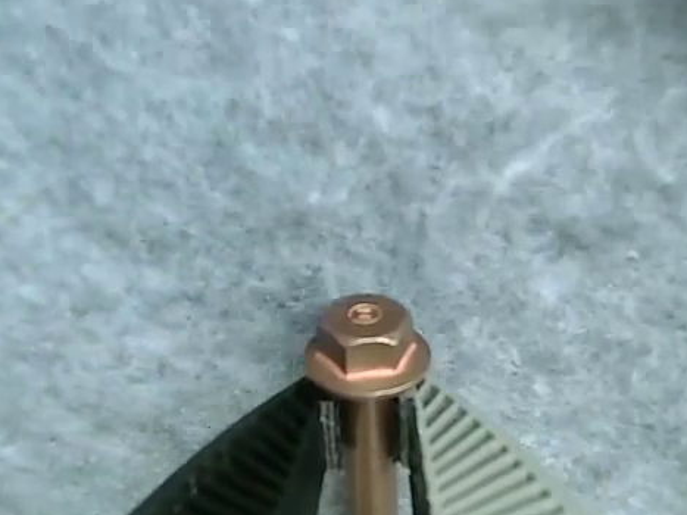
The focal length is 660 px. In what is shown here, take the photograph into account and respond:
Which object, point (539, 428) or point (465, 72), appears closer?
point (465, 72)

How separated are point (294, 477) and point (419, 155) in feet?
0.185

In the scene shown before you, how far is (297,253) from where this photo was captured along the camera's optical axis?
121 mm

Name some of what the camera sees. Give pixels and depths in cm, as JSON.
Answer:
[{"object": "copper-coloured bolt", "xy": [368, 347], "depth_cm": 10.9}]

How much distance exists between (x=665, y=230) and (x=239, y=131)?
77mm

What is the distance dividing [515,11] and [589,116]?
21mm

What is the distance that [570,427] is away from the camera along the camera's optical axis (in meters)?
0.132

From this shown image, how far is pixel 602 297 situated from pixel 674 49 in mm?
44

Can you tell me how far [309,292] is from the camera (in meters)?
0.123

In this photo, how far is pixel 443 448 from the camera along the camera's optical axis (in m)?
0.101

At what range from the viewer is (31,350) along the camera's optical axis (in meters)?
0.130

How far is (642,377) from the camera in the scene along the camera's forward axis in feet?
0.419

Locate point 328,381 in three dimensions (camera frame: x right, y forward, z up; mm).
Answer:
(-3, 112, -21)

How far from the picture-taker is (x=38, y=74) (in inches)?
4.38

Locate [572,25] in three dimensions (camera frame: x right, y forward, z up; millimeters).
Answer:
(36, 105, 37)

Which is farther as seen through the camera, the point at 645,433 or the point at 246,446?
the point at 645,433

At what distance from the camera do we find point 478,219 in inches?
4.62
